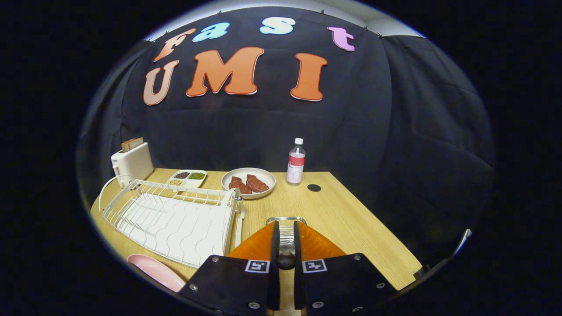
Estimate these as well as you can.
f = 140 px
Query: Does the dish rack @ (175,217) or the sectioned tray @ (187,177) sit farther from the camera?
Result: The sectioned tray lies farther out.
Query: Does the spot at (275,184) or the spot at (286,152) sit farther from the camera?
Result: The spot at (286,152) lies farther out.
Query: Does the spot at (375,252) or the bottle @ (296,166) sit farther from the camera?
Result: The bottle @ (296,166) lies farther out.
Query: Does the spot at (397,123) or the spot at (385,228) sit farther from the camera?
Result: The spot at (397,123) lies farther out.
Query: Does the spot at (287,181) or the spot at (210,166) sit farther from the camera?
Result: The spot at (210,166) lies farther out.
Query: Any idea how far the dish rack @ (175,217) is from the bottle @ (296,166)?
Result: About 425 millimeters apart.
